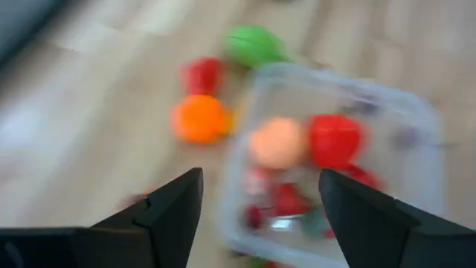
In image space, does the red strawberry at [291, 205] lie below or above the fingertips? Below.
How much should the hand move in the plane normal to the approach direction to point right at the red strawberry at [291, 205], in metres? 0.041 metres to the right; 0.090 metres down.
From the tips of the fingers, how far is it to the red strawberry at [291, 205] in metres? 0.144 metres.
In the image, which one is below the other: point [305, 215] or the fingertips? Point [305, 215].
